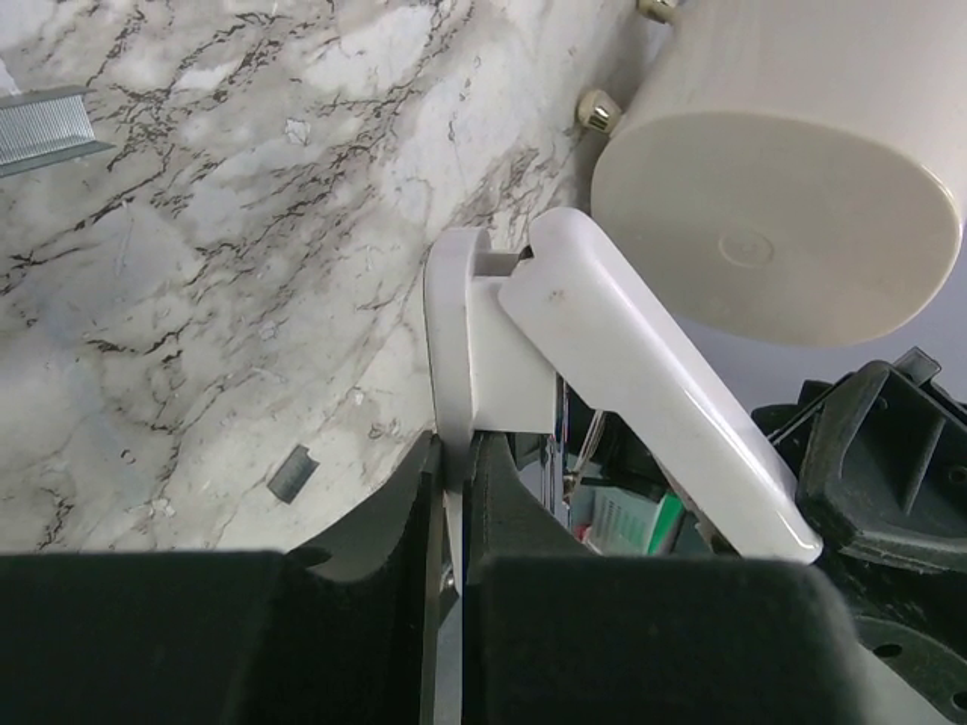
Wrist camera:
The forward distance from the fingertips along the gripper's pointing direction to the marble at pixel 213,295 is 56 mm.
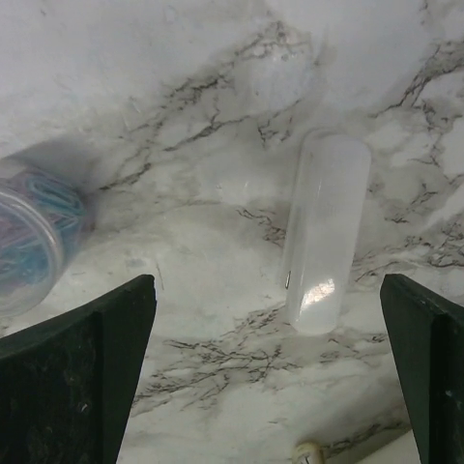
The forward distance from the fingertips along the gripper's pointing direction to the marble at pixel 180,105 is 92 mm.
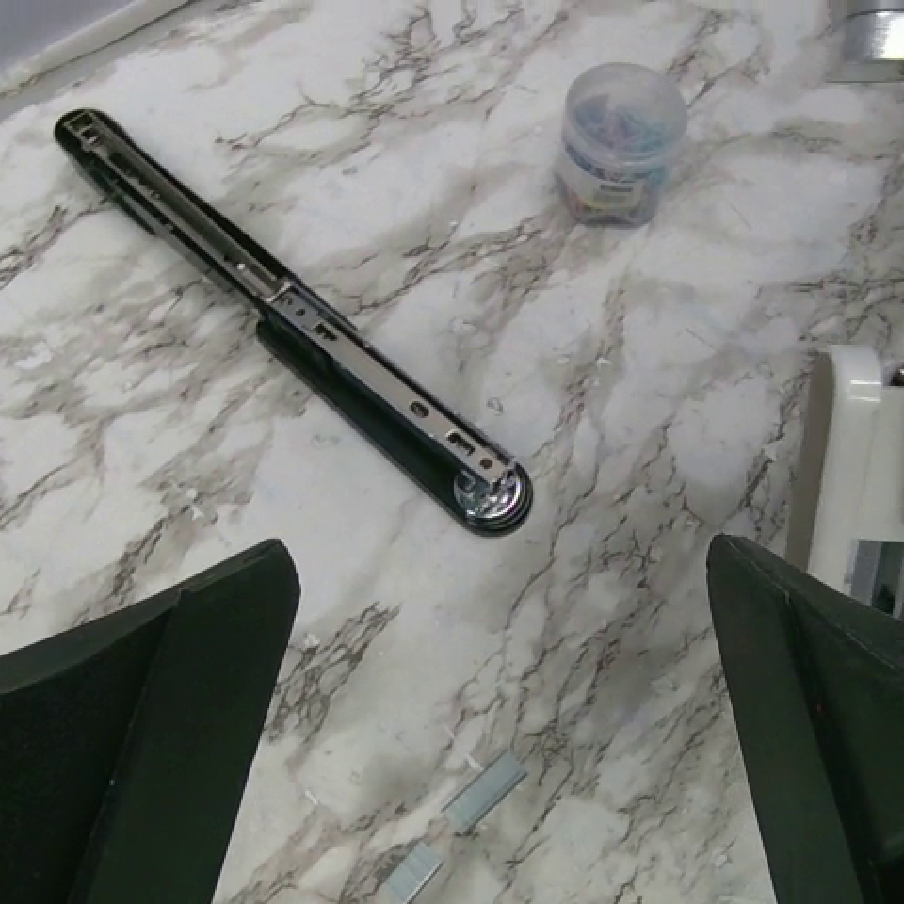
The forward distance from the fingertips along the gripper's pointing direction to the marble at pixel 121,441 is 134 mm.
